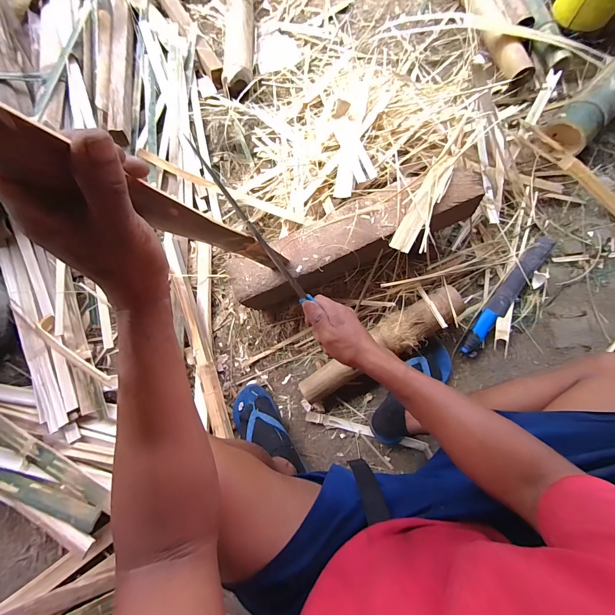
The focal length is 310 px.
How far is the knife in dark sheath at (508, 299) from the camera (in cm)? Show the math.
Edges: (548, 237), (463, 354)
Physical size ≈ 35.9 cm
Size in the image = √((548 − 463)² + (354 − 237)²) = 145 px
Depth = focal length × physical size ÷ size in the image = 310 × 35.9 ÷ 145 = 76.8 cm
